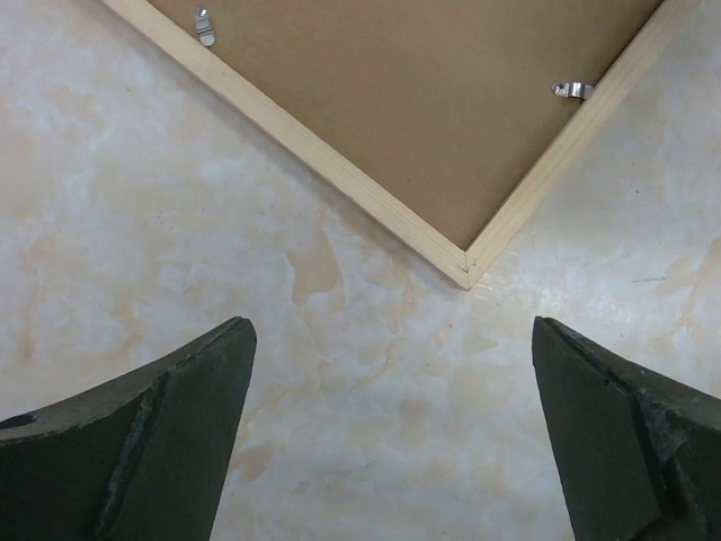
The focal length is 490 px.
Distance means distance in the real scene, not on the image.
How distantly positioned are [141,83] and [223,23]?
0.058m

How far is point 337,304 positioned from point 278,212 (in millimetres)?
61

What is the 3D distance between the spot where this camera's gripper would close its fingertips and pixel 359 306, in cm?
12.4

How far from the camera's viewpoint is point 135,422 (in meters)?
0.085

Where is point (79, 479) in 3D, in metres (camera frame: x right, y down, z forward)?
(-0.039, 0.029, 0.071)

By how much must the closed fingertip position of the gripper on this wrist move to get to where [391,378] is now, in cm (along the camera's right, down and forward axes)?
(0.7, 4.1, 12.3)

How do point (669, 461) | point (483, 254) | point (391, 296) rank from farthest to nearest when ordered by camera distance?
point (391, 296)
point (483, 254)
point (669, 461)

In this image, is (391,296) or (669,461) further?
(391,296)

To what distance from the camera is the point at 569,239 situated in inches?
10.35

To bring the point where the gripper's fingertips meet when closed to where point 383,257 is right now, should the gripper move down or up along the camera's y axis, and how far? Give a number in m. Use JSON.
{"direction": "up", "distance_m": 0.026}

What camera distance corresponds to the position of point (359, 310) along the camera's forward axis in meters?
0.272

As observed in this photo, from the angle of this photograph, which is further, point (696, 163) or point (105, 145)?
point (105, 145)

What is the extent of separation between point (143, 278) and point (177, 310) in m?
0.026

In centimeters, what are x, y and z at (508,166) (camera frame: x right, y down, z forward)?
(7.9, -5.6, 25.5)

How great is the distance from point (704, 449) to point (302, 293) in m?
0.225

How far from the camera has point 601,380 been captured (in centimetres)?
9.8

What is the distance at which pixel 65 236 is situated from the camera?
0.284 m

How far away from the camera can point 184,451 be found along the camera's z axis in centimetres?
10.3

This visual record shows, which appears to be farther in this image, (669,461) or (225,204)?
(225,204)

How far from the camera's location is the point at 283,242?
0.275m

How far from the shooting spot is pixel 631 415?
8.5 cm

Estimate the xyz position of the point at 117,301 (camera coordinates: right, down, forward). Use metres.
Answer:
(-0.136, 0.017, 0.282)

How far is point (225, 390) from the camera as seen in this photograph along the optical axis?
127mm

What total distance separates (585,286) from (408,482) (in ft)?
0.485

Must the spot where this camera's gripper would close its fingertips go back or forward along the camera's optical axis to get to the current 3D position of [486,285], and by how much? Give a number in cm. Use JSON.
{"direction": "forward", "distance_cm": 11.8}

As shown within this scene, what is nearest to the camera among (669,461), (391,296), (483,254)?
(669,461)

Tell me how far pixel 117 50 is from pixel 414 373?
0.246m
